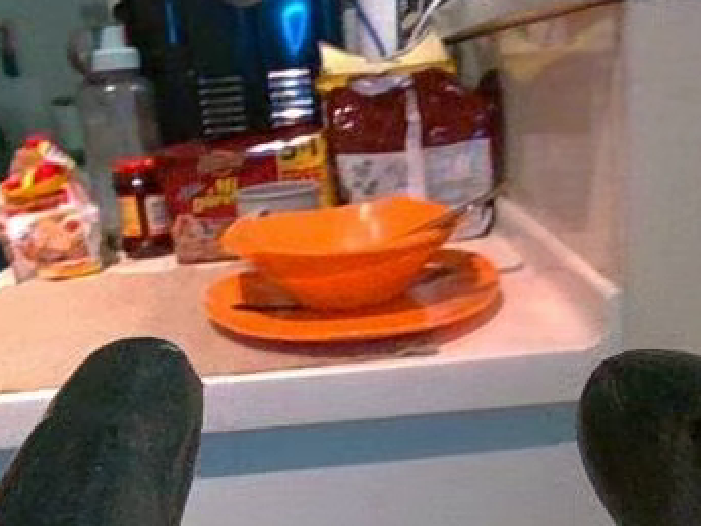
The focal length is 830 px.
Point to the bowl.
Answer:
[336,250]

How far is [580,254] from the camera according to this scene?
1.917 ft

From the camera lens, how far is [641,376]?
0.306ft

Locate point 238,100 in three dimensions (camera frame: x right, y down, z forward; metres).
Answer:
(-0.140, -0.201, 1.040)

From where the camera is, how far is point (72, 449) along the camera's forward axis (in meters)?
0.070

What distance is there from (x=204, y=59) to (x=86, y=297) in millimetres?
391

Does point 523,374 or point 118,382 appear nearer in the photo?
point 118,382

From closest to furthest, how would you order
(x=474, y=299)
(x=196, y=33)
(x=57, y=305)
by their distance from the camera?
(x=474, y=299), (x=57, y=305), (x=196, y=33)

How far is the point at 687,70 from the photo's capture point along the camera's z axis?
1.518ft

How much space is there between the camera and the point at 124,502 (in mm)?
69

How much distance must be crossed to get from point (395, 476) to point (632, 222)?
8.67 inches

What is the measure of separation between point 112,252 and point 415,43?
444mm

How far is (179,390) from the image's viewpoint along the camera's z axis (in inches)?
3.68

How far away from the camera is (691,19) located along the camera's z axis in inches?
17.98

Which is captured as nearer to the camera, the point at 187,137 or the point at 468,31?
the point at 468,31

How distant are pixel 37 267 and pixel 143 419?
825mm

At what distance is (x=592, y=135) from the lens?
1.775 ft

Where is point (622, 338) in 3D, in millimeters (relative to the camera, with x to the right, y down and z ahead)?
(166, 46, 505)
